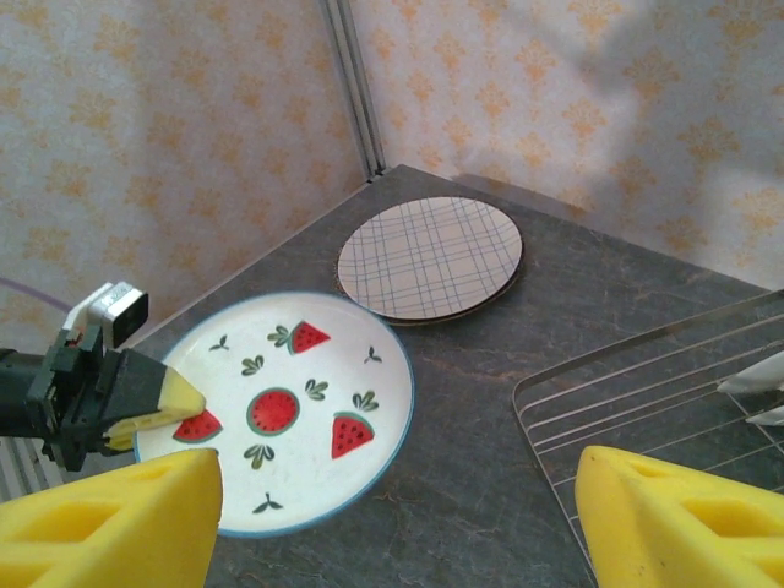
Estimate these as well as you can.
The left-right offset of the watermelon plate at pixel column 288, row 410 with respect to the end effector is 3 in left.
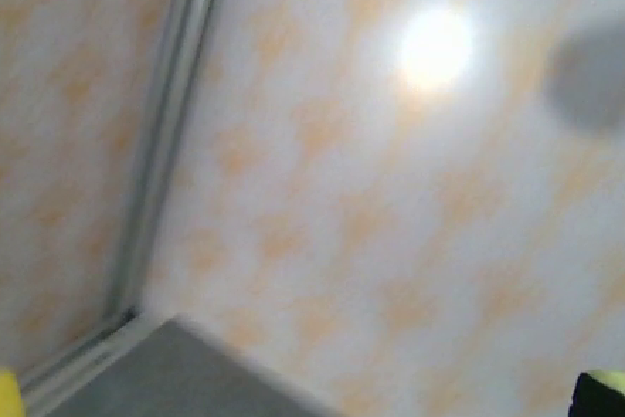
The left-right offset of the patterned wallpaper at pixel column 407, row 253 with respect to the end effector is 4 in right.
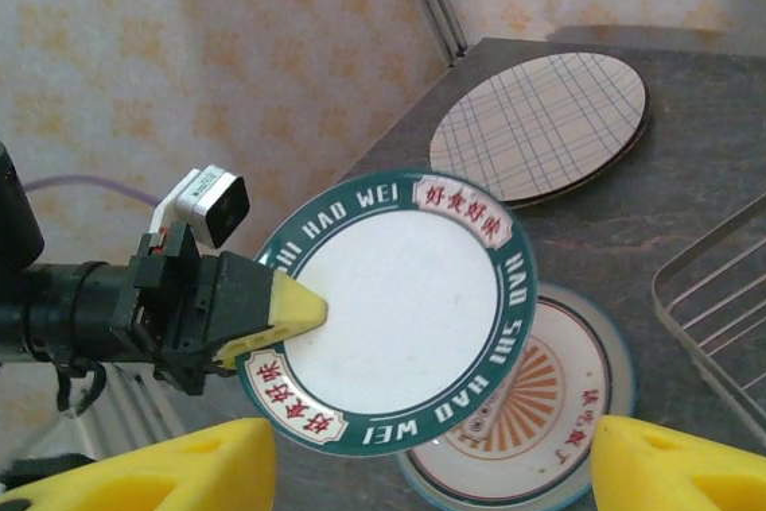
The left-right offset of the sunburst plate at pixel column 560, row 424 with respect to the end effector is 4 in right.
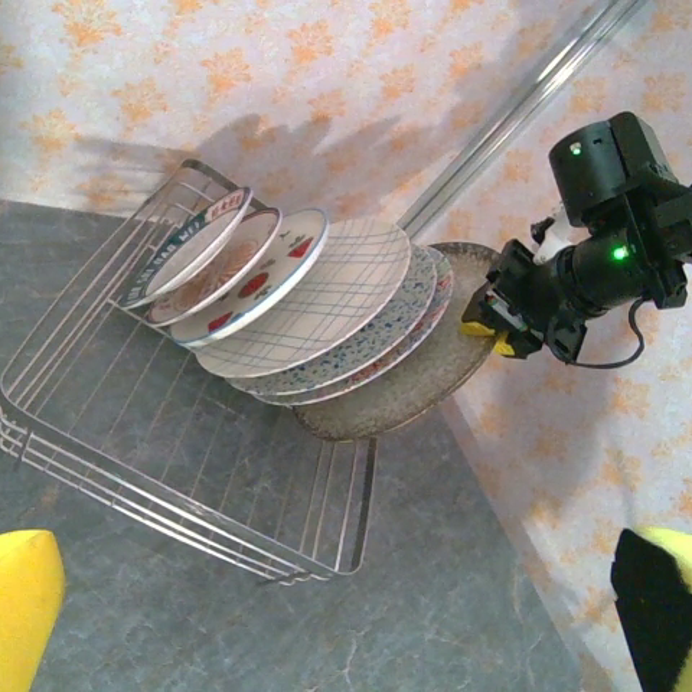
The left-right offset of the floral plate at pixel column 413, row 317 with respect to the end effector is 3 in right.
